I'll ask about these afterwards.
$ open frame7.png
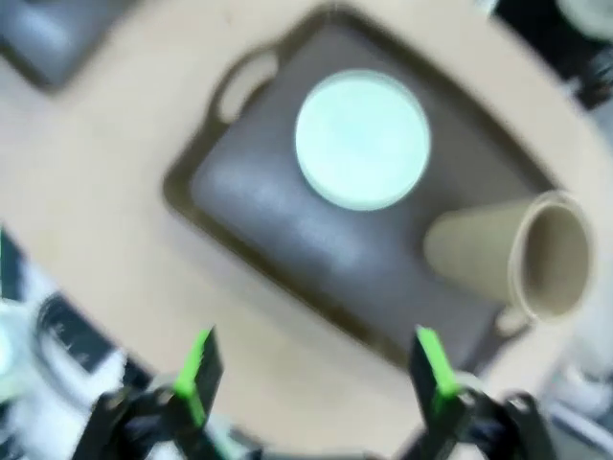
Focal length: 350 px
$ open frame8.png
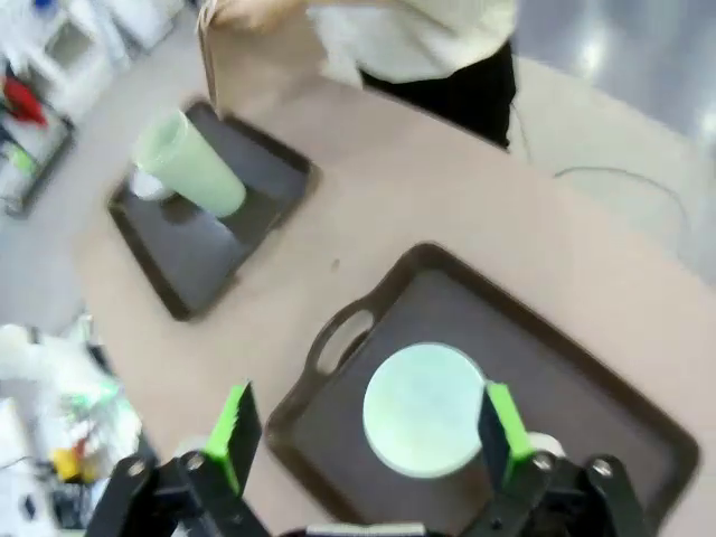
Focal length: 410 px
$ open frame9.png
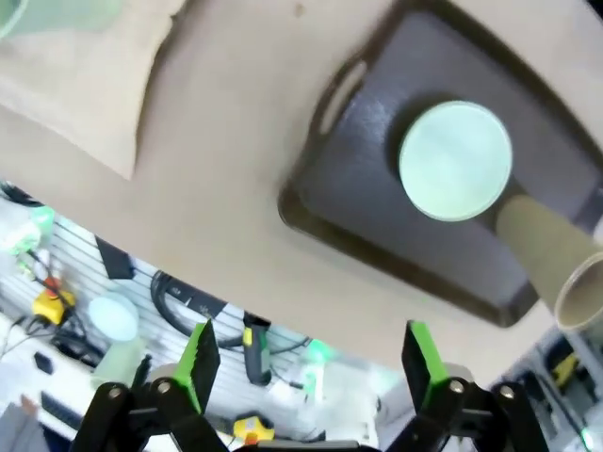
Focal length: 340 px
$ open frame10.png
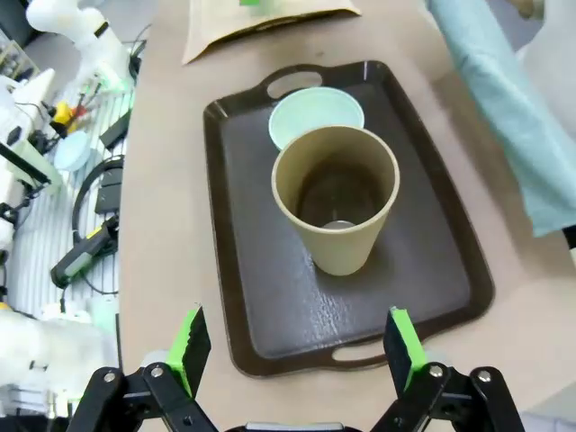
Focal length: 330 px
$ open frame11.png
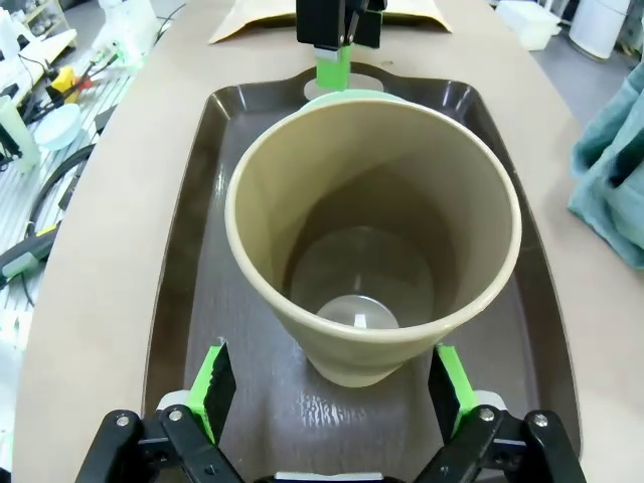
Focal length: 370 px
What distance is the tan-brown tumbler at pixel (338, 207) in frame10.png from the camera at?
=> 331 millimeters
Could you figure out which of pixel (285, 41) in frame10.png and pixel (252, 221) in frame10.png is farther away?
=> pixel (285, 41) in frame10.png
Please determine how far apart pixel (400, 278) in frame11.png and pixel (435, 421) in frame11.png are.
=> 99 millimeters
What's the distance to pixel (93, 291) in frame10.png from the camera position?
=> 564 millimeters
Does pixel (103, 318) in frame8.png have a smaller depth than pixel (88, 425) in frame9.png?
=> no
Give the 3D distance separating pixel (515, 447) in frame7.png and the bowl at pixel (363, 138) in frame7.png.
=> 270 millimeters
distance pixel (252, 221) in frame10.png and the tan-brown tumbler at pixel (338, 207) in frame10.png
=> 117 millimeters
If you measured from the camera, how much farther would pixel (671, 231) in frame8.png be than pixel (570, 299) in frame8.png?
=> 711 millimeters
